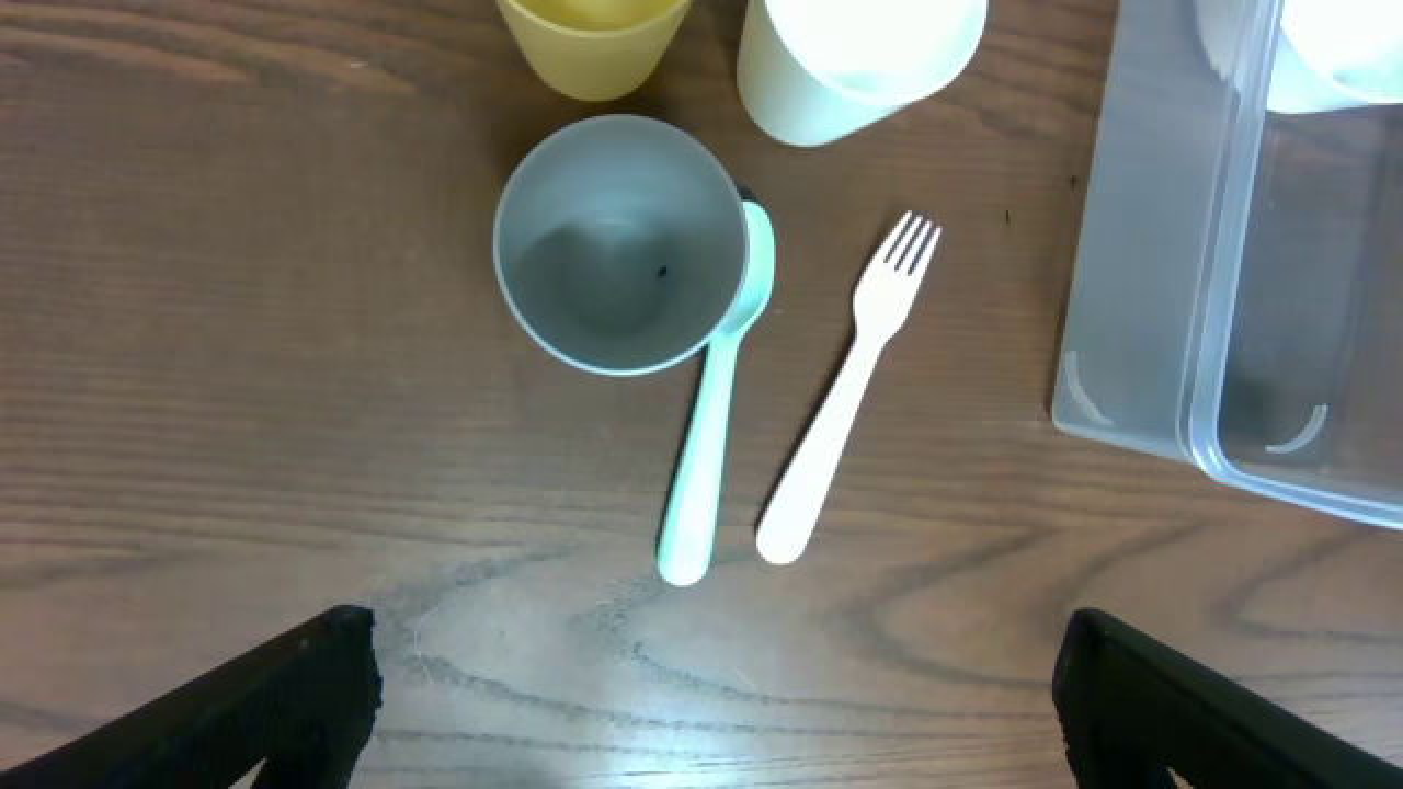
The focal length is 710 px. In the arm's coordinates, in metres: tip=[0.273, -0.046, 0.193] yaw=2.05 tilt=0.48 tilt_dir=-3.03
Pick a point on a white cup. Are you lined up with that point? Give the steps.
White cup: at (845, 58)
Going straight down, the gripper lands at: (611, 473)
Error right in the picture ≈ 0.065 m
Error up in the picture ≈ 0.139 m
Picture right, in the arm's axes = (cos(yaw), sin(yaw)) = (cos(2.05), sin(2.05)) = (-0.461, 0.887)
Picture up, in the arm's axes = (-sin(yaw), cos(yaw)) = (-0.887, -0.461)
Move = error right * picture right + error up * picture up = 0.065 * (-0.461, 0.887) + 0.139 * (-0.887, -0.461) = (-0.153, -0.006) m
New position = tip + move = (0.273, -0.046) + (-0.153, -0.006) = (0.120, -0.052) m
Distance to move = sqrt((-0.153)^2 + (-0.006)^2) = 0.153 m
Lined up (within 0.02 m)? 0.153 >= 0.02, so no
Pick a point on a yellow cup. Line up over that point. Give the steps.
Yellow cup: at (592, 42)
Going straight down, the gripper lands at: (611, 473)
Error right in the picture ≈ -0.012 m
Error up in the picture ≈ 0.142 m
Picture right, in the arm's axes = (cos(yaw), sin(yaw)) = (cos(2.05), sin(2.05)) = (-0.461, 0.887)
Picture up, in the arm's axes = (-sin(yaw), cos(yaw)) = (-0.887, -0.461)
Move = error right * picture right + error up * picture up = -0.012 * (-0.461, 0.887) + 0.142 * (-0.887, -0.461) = (-0.120, -0.076) m
New position = tip + move = (0.273, -0.046) + (-0.120, -0.076) = (0.153, -0.122) m
Distance to move = sqrt((-0.120)^2 + (-0.076)^2) = 0.142 m
Lined up already (within 0.02 m)? 0.142 >= 0.02, so no
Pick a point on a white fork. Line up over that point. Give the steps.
White fork: at (888, 283)
Going straight down, the gripper lands at: (611, 473)
Error right in the picture ≈ 0.118 m
Error up in the picture ≈ 0.083 m
Picture right, in the arm's axes = (cos(yaw), sin(yaw)) = (cos(2.05), sin(2.05)) = (-0.461, 0.887)
Picture up, in the arm's axes = (-sin(yaw), cos(yaw)) = (-0.887, -0.461)
Move = error right * picture right + error up * picture up = 0.118 * (-0.461, 0.887) + 0.083 * (-0.887, -0.461) = (-0.128, 0.066) m
New position = tip + move = (0.273, -0.046) + (-0.128, 0.066) = (0.145, 0.020) m
Distance to move = sqrt((-0.128)^2 + 0.066^2) = 0.144 m
Lined up already (within 0.02 m)? 0.144 >= 0.02, so no
